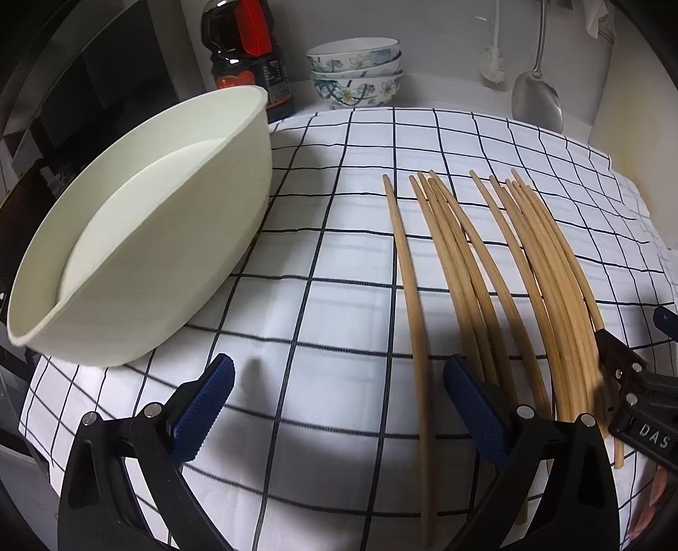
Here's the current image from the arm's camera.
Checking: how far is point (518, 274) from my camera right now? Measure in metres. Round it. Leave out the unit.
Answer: 0.13
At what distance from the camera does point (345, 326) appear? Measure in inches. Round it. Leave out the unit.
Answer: 5
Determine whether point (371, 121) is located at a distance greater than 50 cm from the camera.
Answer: No
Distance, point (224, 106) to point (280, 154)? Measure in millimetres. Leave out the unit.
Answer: 83
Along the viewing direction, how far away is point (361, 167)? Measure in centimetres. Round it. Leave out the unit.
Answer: 20
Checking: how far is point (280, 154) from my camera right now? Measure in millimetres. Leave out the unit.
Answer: 228
